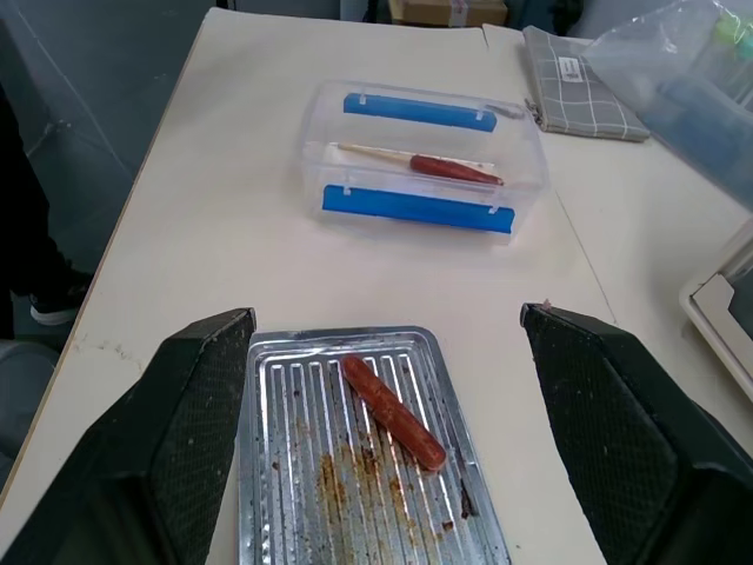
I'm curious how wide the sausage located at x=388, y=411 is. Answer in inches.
0.7 in
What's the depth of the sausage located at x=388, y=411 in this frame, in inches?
11.0 in
